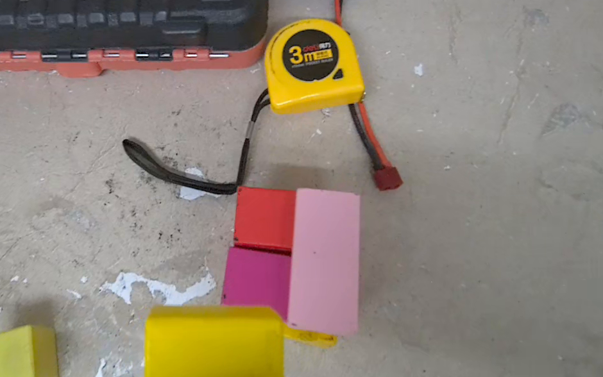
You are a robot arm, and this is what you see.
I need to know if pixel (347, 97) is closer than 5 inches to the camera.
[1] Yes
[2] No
2

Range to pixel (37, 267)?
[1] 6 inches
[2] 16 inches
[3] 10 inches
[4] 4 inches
3

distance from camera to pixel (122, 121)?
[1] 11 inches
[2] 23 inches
1

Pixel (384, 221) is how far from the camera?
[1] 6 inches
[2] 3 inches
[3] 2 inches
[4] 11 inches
4

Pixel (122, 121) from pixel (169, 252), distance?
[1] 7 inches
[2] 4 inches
2

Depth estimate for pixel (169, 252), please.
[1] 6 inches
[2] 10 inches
2

